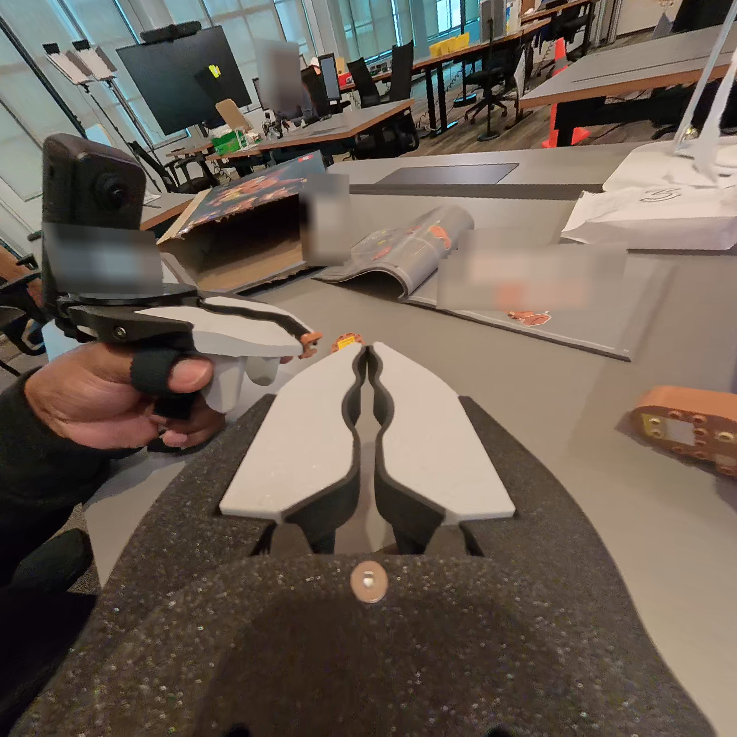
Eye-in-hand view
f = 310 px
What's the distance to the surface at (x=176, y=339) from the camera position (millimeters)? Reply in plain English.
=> Measured from the camera, the surface at (x=176, y=339) is 165 mm away.
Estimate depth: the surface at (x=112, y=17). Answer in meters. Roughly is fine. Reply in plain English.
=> From the viewpoint of this photo, the surface at (x=112, y=17) is 4.43 m away.
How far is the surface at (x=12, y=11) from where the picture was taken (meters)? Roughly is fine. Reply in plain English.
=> The surface at (x=12, y=11) is at a depth of 3.82 m.
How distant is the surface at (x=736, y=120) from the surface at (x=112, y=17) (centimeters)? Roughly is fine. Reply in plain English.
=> From the surface at (x=112, y=17) to the surface at (x=736, y=120) it is 728 cm.
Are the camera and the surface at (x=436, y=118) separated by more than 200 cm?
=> yes
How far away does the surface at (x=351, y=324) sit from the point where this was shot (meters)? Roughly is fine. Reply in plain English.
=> From where the picture was taken, the surface at (x=351, y=324) is about 0.32 m away.
